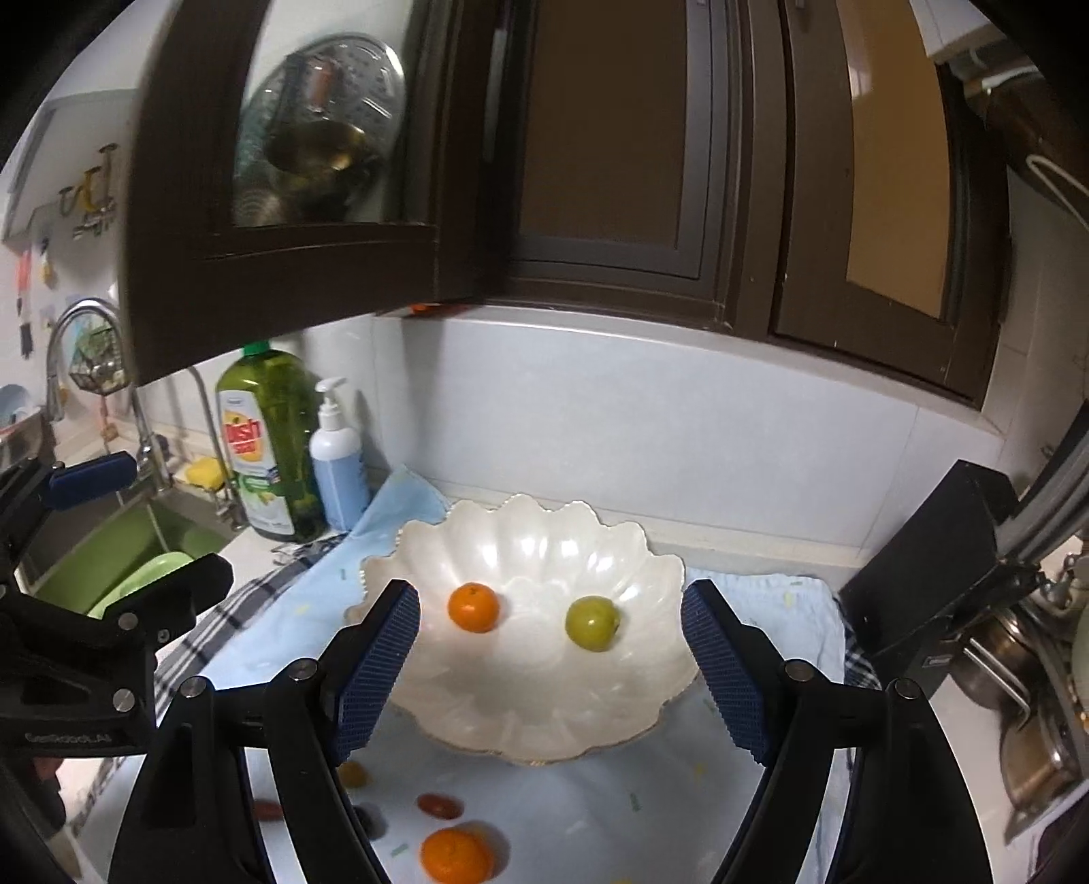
Would moving the green fruit at pixel (x=591, y=623) a bit to the right, as the camera sees it, bring it sideways closer to the blue pump bottle at pixel (x=337, y=470)?
no
If the blue pump bottle at pixel (x=337, y=470) were moved to the other side of the green fruit at pixel (x=591, y=623), which way would it travel in the picture, left or right?
right
